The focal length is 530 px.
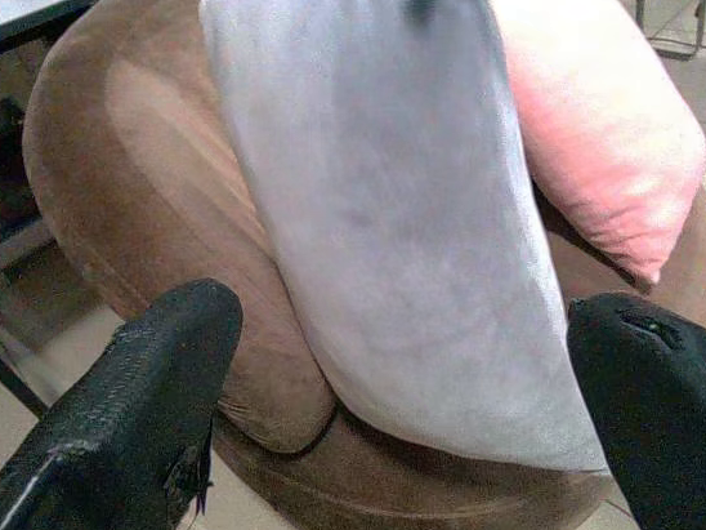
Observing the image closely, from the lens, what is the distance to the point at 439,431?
39.1cm

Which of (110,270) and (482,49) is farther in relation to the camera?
(110,270)

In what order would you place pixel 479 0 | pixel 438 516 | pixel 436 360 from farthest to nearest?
1. pixel 438 516
2. pixel 436 360
3. pixel 479 0

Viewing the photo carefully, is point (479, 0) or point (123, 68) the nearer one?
point (479, 0)

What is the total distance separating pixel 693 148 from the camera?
0.586 metres

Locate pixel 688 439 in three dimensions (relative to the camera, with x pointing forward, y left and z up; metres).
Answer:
(0.068, -0.044, -0.023)

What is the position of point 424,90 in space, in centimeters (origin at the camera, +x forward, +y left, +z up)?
(29.1, -4.0, 9.6)

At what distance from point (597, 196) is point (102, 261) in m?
0.501

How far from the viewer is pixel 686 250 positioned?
0.645 meters

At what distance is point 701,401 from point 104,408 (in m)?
0.073

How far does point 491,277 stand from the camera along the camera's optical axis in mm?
333

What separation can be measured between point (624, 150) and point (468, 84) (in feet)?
1.133

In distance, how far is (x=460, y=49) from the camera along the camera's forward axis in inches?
11.20

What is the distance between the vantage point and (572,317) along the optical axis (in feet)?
0.337

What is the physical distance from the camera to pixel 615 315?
88 mm

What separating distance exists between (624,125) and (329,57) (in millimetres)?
398

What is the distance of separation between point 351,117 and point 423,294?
11.8 centimetres

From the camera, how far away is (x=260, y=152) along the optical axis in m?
0.350

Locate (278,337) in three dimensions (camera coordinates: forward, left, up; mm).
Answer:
(457, 64, -62)

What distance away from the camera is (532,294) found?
343mm

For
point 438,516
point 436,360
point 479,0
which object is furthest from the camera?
point 438,516

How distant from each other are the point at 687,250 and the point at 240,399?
1.844 ft

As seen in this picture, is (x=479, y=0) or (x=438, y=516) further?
(x=438, y=516)
